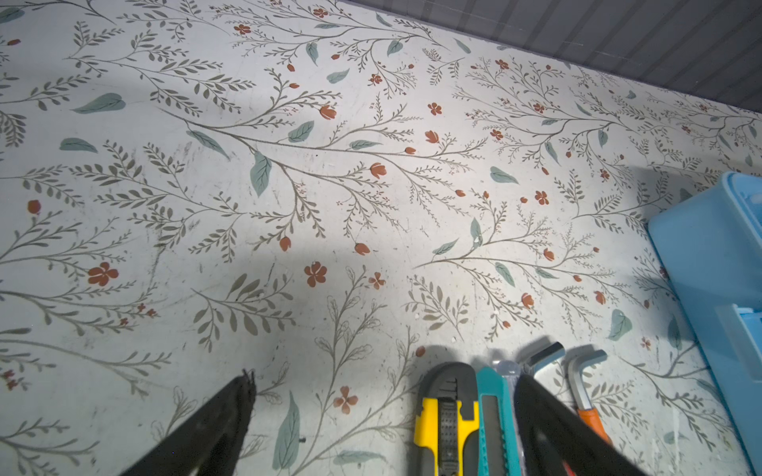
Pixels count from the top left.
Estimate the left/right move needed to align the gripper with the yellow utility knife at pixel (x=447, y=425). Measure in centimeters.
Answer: right: 4.1
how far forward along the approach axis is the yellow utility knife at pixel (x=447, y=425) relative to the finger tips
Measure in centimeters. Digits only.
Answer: 3.5
